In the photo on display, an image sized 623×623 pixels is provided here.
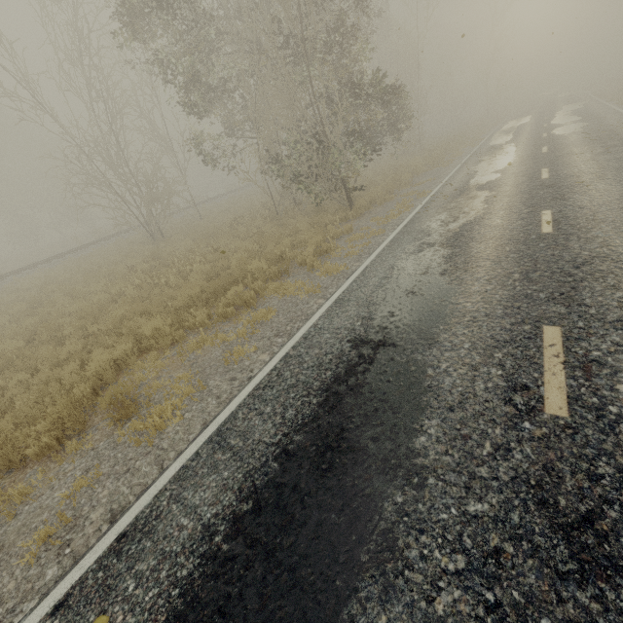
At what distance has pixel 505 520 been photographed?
2.29 meters

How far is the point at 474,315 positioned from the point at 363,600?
3.70 meters

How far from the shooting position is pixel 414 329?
15.4ft

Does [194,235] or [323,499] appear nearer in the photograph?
[323,499]

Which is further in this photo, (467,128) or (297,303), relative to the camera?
(467,128)

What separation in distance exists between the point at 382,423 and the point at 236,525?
170cm

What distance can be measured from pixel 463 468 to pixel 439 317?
249 centimetres

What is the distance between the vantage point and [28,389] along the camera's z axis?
23.6ft

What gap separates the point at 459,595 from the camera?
2010 millimetres

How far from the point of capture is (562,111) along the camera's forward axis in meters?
25.2

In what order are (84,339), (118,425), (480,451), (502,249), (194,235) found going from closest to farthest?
(480,451), (118,425), (502,249), (84,339), (194,235)

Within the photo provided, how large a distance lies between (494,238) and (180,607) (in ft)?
25.1

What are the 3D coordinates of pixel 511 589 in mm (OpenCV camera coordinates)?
(1265, 1757, 1970)

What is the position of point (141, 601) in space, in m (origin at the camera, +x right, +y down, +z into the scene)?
(-1.37, 2.34, 2.52)

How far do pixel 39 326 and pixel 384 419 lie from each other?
445 inches

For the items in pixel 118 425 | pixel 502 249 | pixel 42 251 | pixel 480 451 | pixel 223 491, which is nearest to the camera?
pixel 480 451

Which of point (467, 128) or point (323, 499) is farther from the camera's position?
point (467, 128)

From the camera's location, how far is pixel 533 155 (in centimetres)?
1323
